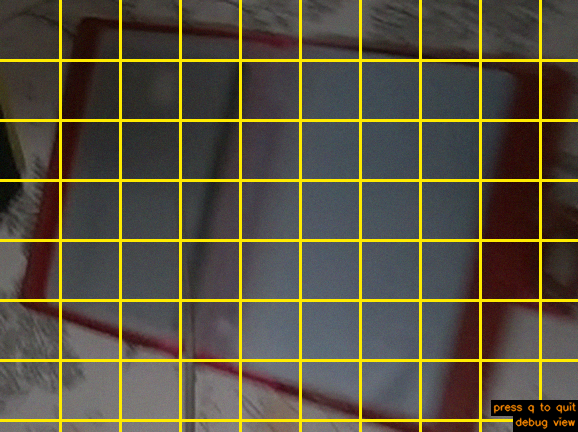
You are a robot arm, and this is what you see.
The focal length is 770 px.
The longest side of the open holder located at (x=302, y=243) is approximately 16.1 cm.
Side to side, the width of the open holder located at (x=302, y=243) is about 10.3 cm.
